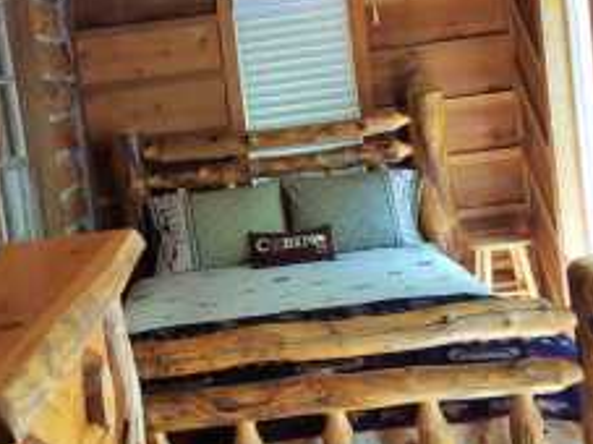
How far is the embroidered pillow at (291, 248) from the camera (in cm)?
354.5
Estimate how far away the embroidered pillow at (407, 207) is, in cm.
380.9
